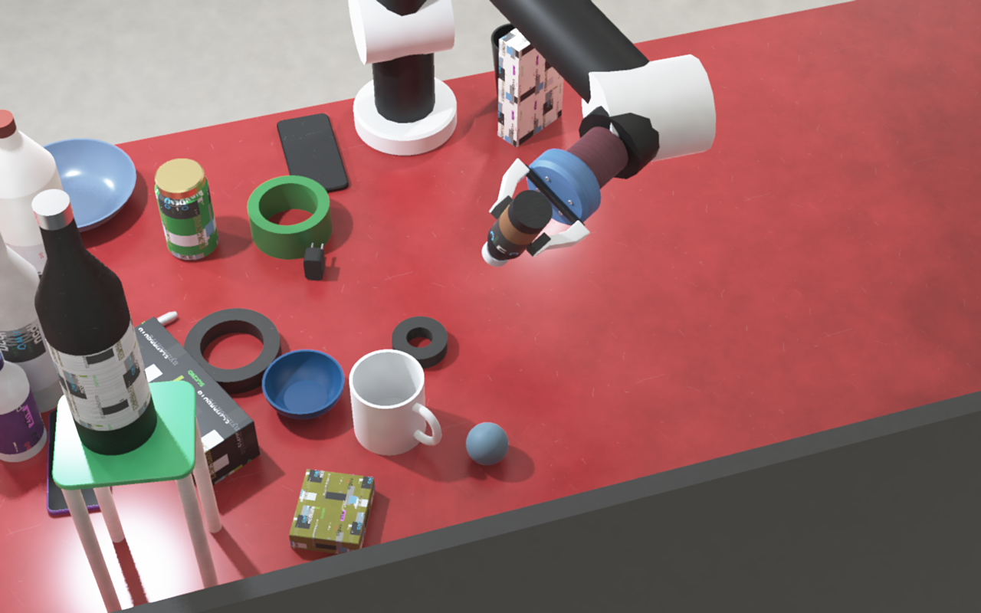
[request] distance camera the jar at pixel (186, 209)
(in m) Format: JSON
[reply] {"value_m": 1.86}
[request] distance camera the spot at pixel (33, 404)
(in m) Format: JSON
[reply] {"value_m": 1.69}
[request] distance camera the box at pixel (332, 512)
(in m) Format: JSON
[reply] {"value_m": 1.65}
[request] distance camera the mug at pixel (390, 388)
(in m) Format: JSON
[reply] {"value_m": 1.77}
[request] distance camera the phone at pixel (313, 151)
(in m) Format: JSON
[reply] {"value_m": 2.05}
[request] distance camera the spot at pixel (117, 147)
(in m) Format: JSON
[reply] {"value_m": 2.00}
[request] The spot at pixel (338, 90) is how far from the camera? (in m) Format: JSON
[reply] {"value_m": 3.53}
[request] How do the spot at pixel (103, 265) and the spot at pixel (15, 172) compare, which is closer to the camera? Format: JSON
[reply] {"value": "spot at pixel (103, 265)"}
